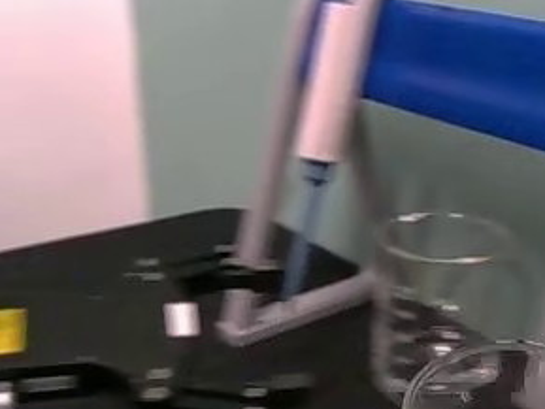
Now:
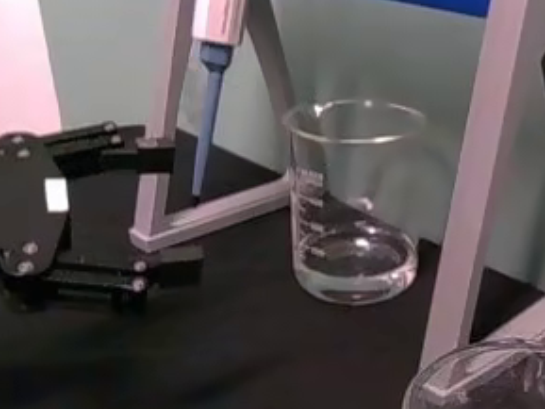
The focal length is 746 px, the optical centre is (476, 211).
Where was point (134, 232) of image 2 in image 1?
[225, 326]
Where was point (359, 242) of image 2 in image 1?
[438, 347]
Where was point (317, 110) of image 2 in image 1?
[407, 222]
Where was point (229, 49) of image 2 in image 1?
[330, 165]
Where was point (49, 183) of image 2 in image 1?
[178, 307]
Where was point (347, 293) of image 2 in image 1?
hidden
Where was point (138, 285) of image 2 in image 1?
out of view
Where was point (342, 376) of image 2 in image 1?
out of view
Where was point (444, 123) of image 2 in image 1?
[526, 236]
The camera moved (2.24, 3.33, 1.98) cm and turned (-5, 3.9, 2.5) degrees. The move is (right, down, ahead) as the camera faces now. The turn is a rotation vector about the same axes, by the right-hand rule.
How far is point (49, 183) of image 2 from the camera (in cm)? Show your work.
Match in image 1: (178, 307)
Lens distortion: small
Without the rotation = (178, 307) rotated by (5, -3.9, -2.5) degrees = (123, 258)
Shift in y = 258 - 183 = 75 px
Pixels from centre = 258 - 211 = 47 px
Depth = (focal length * move down - pixels from centre * move ahead) / shift = (746 * 3.33 - 47 * 1.98) / 75 = (2484.18 - 93.06) / 75 = 2391.12 / 75 = 31.9 cm
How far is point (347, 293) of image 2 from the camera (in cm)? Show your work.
Match in image 1: hidden, so can't triangulate
Depth: about 49.1 cm
